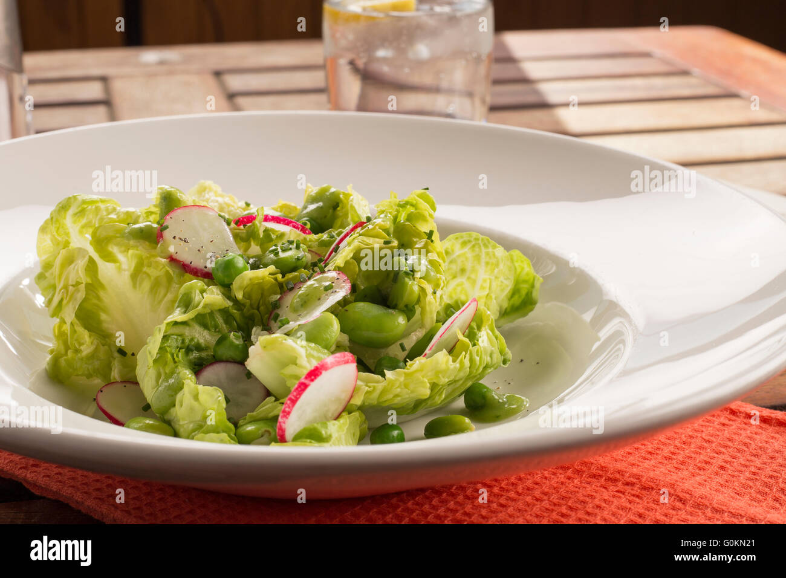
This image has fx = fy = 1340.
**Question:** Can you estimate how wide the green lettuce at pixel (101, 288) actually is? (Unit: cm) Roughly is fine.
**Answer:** 6 cm

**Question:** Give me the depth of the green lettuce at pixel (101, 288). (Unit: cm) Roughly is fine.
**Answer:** 48 cm

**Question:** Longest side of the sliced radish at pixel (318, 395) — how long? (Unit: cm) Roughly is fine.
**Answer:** 4 cm

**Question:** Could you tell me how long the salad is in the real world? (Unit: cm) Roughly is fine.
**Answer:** 17 cm

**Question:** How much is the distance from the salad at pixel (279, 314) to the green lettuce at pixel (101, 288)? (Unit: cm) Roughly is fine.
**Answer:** 7 cm

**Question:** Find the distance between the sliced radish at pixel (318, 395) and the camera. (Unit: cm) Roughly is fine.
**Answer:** 42 cm

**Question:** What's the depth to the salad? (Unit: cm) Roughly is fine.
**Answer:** 47 cm

